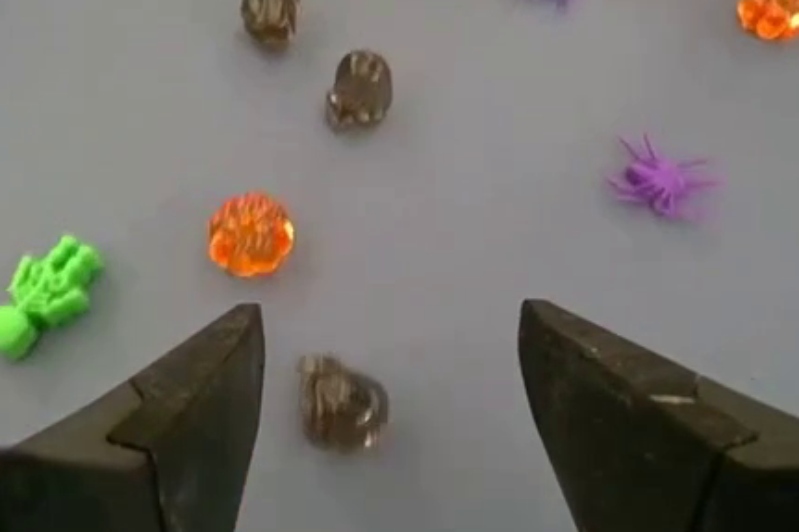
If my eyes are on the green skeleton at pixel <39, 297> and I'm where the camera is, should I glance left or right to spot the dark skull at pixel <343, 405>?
right
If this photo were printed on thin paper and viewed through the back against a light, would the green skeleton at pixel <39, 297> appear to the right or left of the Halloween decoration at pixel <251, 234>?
right
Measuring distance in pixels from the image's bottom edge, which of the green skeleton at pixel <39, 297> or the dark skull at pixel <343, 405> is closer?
the dark skull
